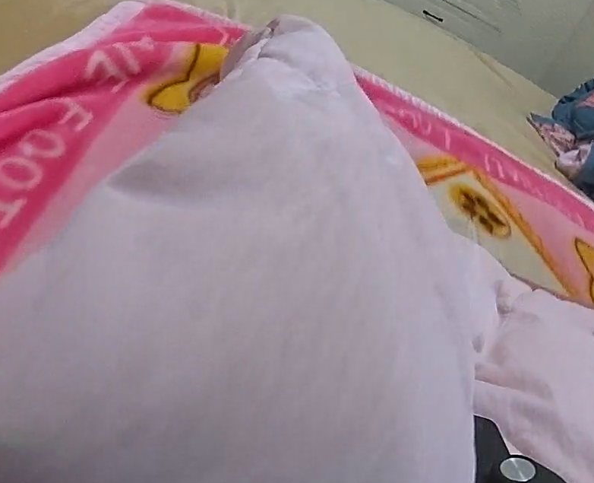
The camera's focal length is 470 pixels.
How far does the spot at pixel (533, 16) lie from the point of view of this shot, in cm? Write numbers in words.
two hundred twenty-six centimetres
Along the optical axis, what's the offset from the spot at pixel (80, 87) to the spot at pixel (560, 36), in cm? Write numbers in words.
one hundred ninety centimetres
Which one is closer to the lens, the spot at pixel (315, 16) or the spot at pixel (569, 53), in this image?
the spot at pixel (315, 16)
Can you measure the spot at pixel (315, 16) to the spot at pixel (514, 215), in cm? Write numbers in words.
sixty-six centimetres
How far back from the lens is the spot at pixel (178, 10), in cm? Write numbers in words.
sixty-three centimetres
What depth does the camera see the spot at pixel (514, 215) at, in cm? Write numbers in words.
fifty-nine centimetres
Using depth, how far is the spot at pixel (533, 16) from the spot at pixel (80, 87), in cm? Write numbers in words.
two hundred seventy centimetres
